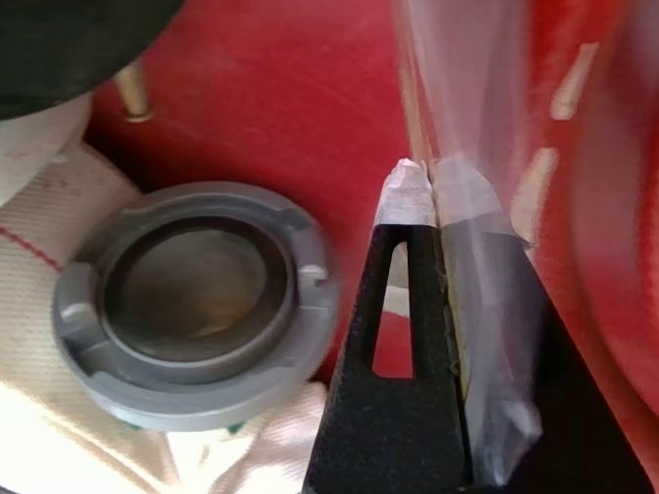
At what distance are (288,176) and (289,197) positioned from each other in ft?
0.036

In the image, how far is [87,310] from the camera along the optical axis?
0.803 feet

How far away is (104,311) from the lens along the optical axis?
0.249 metres

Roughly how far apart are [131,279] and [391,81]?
0.425ft

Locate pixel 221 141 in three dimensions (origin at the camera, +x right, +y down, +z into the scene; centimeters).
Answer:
(-4.5, -4.4, 26.6)

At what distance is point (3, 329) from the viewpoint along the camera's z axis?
24.9 centimetres

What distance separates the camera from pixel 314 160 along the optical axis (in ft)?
0.844

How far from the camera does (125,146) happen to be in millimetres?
285

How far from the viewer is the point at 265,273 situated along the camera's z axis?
26.2cm

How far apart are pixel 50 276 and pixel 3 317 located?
2.2 cm

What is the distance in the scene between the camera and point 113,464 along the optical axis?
11.09 inches

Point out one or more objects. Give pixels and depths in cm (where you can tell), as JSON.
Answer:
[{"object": "grey metal coupling", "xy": [197, 306], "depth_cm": 26.1}, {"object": "card", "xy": [484, 149]}]

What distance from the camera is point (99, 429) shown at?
0.884 feet

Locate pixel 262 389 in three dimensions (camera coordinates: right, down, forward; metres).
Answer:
(-0.024, 0.051, 0.237)

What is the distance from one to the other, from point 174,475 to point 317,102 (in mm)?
180
